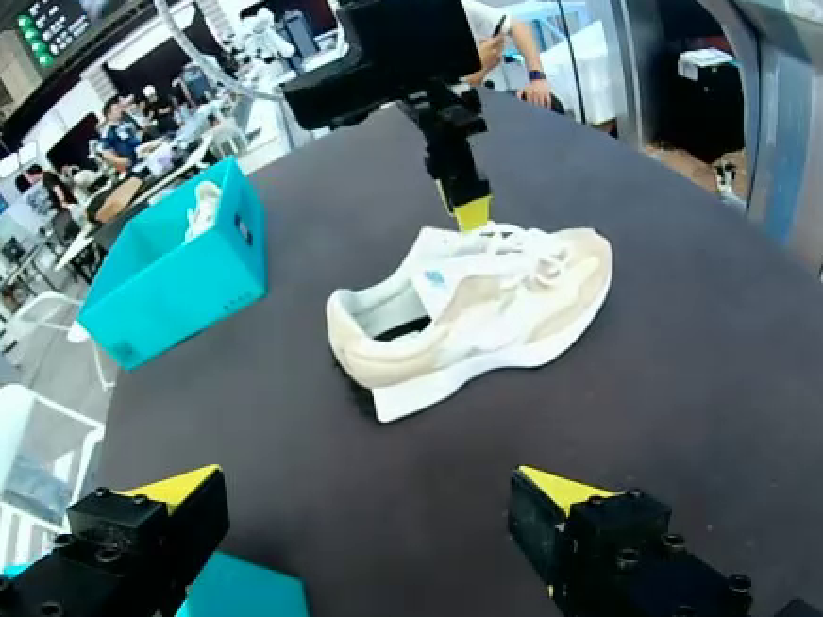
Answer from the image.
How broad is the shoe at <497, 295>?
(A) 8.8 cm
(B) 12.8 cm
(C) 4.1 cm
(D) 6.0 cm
B
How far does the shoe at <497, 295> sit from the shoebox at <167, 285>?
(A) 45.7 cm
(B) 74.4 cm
A
